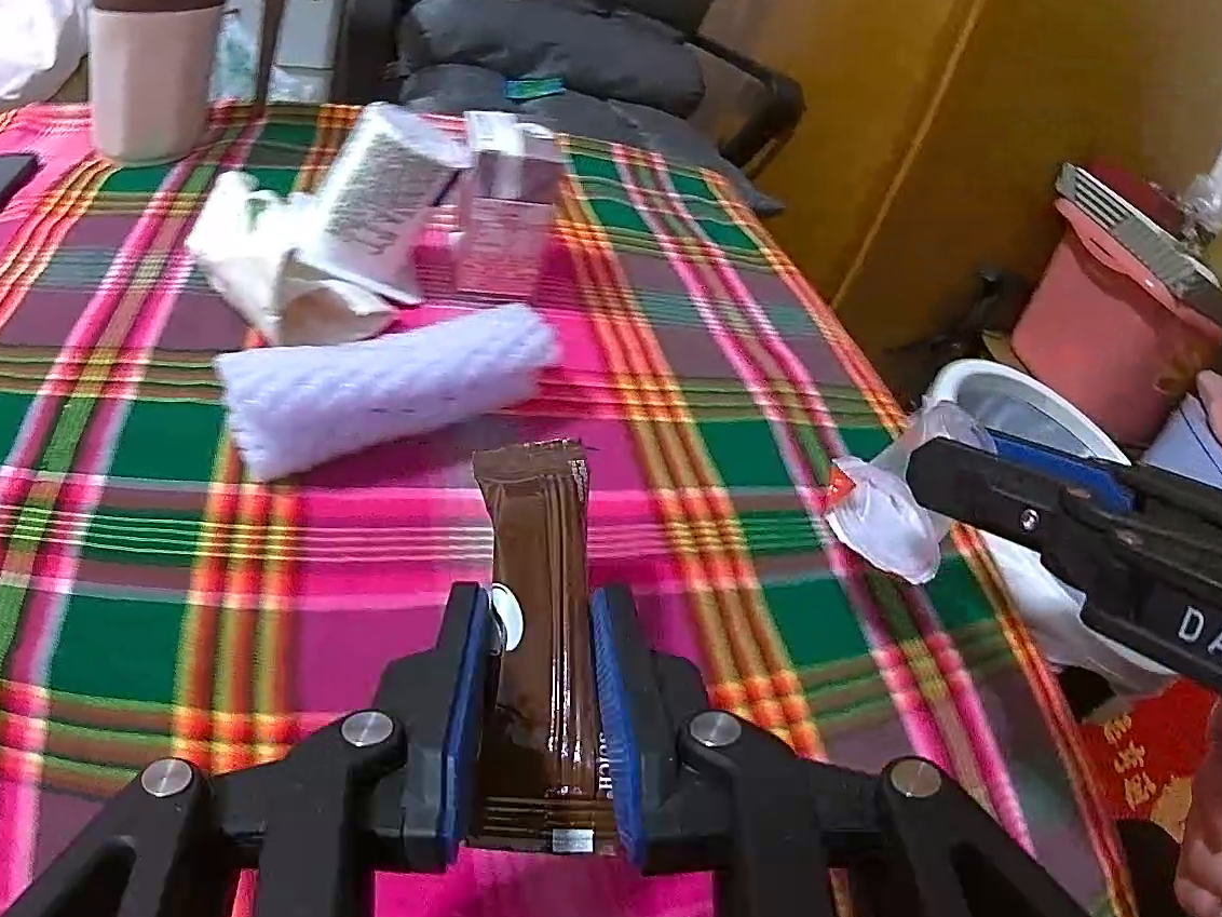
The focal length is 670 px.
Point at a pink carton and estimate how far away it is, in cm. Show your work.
Position in the image: (503, 211)
Endpoints: (456, 200), (554, 214)
Size in pixels = sqrt((554 - 456)^2 + (214 - 200)^2) = 99 px
True size: about 3.9 cm
Depth = focal length * true size / size in pixels = 670 * 3.9 / 99 = 26.4 cm
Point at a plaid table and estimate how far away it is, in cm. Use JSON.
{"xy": [44, 536], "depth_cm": 15.0}
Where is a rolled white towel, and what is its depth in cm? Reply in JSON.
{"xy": [390, 386], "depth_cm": 18.9}
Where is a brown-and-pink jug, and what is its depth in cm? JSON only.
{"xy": [152, 40], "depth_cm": 26.0}
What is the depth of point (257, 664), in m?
0.15
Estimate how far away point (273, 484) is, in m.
0.19
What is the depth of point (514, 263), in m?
0.27
